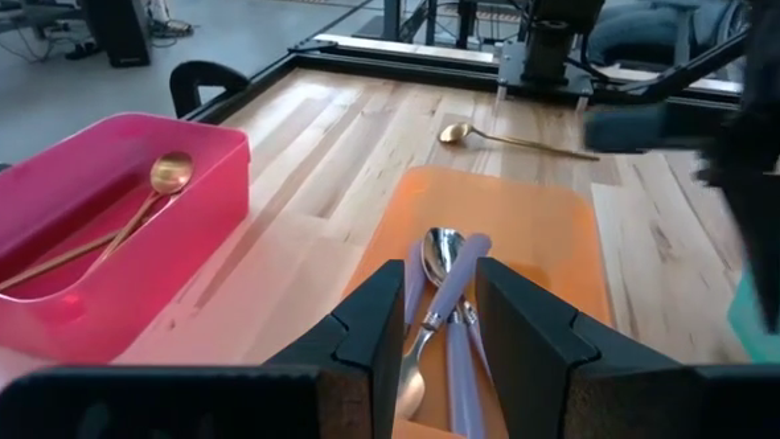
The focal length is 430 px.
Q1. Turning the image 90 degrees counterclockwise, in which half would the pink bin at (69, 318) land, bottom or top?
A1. Bottom.

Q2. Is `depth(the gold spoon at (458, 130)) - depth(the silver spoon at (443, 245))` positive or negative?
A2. Positive.

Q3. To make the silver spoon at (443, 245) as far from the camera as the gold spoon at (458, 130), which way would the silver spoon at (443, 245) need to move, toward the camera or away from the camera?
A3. Away from the camera.

